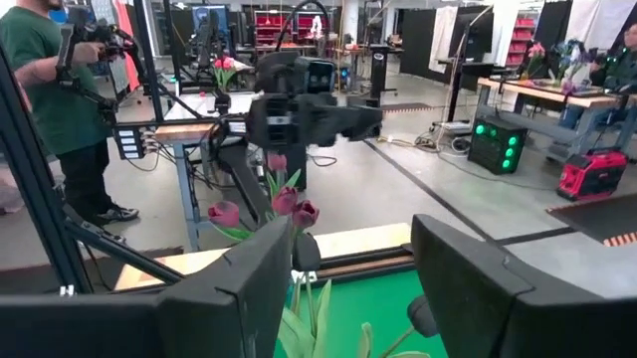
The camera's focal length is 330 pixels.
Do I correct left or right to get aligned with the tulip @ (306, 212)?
Should be left.

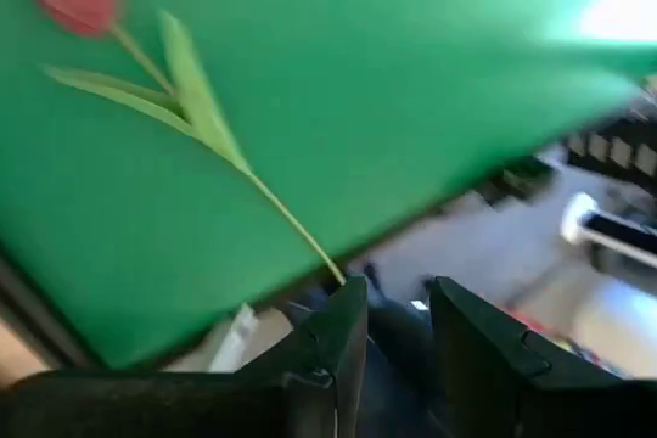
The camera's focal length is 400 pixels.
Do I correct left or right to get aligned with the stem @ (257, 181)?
Should be left.

